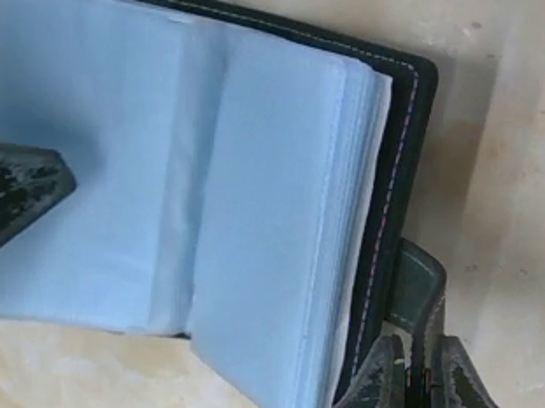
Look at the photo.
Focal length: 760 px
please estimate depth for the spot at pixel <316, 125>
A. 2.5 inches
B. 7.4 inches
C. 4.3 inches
B. 7.4 inches
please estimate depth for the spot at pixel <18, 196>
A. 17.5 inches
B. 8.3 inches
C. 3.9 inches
B. 8.3 inches
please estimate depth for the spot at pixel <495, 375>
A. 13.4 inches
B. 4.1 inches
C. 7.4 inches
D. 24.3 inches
C. 7.4 inches
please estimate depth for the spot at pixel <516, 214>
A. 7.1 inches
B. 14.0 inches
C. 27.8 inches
A. 7.1 inches
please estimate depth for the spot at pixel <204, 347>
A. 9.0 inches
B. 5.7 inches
A. 9.0 inches
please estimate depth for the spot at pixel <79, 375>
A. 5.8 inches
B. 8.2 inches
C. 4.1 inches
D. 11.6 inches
D. 11.6 inches
